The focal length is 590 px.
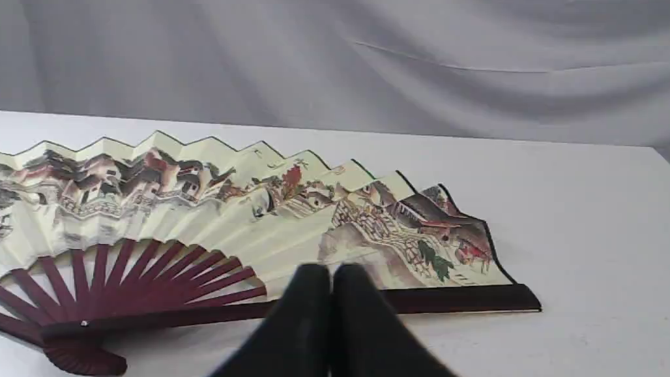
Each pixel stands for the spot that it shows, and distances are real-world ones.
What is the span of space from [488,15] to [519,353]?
103.0cm

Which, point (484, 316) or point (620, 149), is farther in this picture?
point (620, 149)

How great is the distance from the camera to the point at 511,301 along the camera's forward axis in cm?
44.1

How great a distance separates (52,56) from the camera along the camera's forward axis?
1347 millimetres

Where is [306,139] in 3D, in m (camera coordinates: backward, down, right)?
(-0.676, -0.055, -0.032)

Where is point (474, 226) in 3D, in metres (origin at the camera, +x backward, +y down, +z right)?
(-0.497, 0.031, 0.116)

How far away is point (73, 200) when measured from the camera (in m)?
0.523

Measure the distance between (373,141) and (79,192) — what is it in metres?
0.316

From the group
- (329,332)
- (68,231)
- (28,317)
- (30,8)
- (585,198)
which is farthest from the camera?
(30,8)

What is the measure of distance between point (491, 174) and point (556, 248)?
135 millimetres

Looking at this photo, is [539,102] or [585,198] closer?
[585,198]

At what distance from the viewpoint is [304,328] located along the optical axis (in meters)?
0.089

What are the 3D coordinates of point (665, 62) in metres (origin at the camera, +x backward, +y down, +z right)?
(-1.313, -0.277, 0.724)

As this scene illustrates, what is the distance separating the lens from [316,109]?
4.601ft

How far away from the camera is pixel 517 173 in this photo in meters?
0.631

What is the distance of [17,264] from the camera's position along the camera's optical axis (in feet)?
1.476

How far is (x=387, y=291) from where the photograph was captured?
1.406ft

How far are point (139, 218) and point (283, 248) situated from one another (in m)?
0.133

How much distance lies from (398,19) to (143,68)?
59.0 cm

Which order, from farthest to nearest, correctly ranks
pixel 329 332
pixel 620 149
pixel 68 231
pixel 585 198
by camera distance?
pixel 620 149 > pixel 585 198 > pixel 68 231 > pixel 329 332

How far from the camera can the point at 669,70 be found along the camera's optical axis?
1.320 m

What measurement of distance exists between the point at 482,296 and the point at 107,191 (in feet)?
1.100

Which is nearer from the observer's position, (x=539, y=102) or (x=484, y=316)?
(x=484, y=316)
